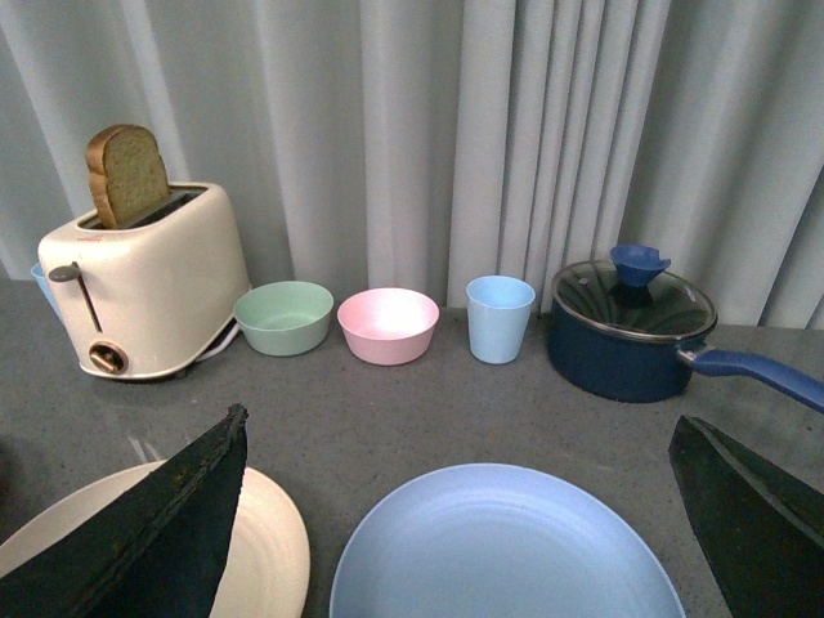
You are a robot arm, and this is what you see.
Query: Which side would I find the dark blue lidded pot near (631, 340) on relative to my fingers, left or right?
Result: right
Query: Which way and how far, on each of its three axes, should the hand travel to reach the light blue plate near (509, 547)? Roughly is fine. Write numbers in words.
Result: right: six centimetres / down: twenty-seven centimetres / forward: seventeen centimetres
Query: Aligning with the cream plate near (277, 547). Lateral correction? Vertical correction? Roughly is fine. Write numbers in words.
Result: left: eleven centimetres / down: twenty-six centimetres
Query: how far in front of the tool tip is the cream plate near (277, 547), along the approach
Roughly is fine. Write numbers in words.
Result: sixteen centimetres
